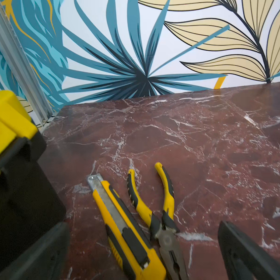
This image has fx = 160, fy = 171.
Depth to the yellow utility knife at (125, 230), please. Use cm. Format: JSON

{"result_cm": 17.2}

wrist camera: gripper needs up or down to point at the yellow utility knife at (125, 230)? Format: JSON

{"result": "down"}

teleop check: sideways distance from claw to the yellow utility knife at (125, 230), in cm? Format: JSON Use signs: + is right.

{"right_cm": -1.9}

